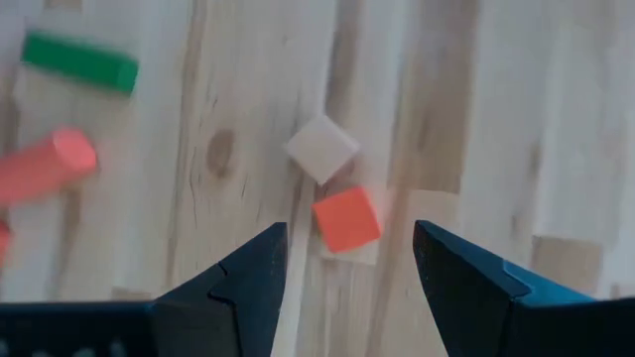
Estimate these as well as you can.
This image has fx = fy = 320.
The red-orange cube at (346,218) has a width of 3.1 centimetres.
For the tan cube at (319,148), the width is 2.9 centimetres.
